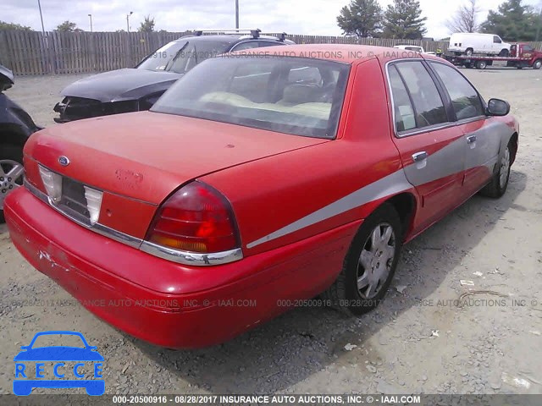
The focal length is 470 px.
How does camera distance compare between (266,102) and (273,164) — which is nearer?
(273,164)

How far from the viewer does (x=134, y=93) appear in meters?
5.92

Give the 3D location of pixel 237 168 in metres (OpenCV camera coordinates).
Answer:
(-0.15, -0.15, 2.10)

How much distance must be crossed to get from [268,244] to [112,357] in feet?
3.84

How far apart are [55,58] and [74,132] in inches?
722

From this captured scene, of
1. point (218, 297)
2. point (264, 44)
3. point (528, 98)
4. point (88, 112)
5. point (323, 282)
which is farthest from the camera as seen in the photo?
point (528, 98)

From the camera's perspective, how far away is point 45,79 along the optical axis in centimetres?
1652

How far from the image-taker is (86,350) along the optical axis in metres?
2.63

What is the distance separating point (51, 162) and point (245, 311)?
4.35 feet

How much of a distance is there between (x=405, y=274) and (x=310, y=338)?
1169 mm

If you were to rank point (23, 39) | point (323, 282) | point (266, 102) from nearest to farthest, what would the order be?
point (323, 282) < point (266, 102) < point (23, 39)

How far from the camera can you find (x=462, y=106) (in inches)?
157

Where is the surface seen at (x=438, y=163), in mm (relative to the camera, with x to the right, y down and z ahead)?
(1187, -279, 3357)

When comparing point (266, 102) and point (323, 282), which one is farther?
point (266, 102)

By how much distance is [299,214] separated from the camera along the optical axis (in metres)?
2.23

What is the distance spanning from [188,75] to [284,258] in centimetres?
204

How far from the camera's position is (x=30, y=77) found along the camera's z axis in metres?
17.4

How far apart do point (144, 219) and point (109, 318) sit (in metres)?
0.53

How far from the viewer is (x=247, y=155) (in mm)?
2248

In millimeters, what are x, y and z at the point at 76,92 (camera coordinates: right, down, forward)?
(-2505, -1424, 6098)

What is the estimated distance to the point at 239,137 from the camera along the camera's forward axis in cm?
255

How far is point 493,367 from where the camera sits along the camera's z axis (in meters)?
2.60

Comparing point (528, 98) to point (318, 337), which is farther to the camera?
point (528, 98)
